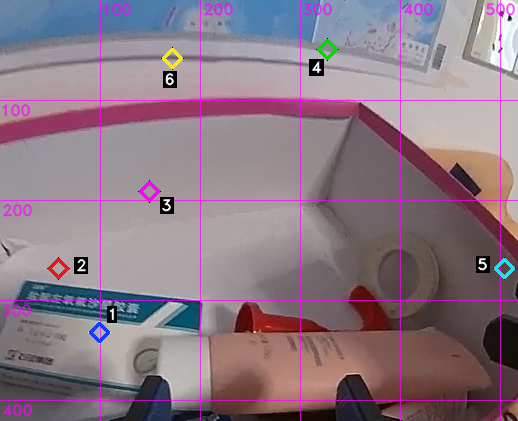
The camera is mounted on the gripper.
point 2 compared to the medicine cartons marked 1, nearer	The medicine cartons marked 1.
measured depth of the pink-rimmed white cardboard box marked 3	28 cm.
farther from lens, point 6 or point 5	Point 6.
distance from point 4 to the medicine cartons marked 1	28 cm.
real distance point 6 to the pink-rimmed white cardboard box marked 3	10 cm.
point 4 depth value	32 cm.
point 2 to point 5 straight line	29 cm.
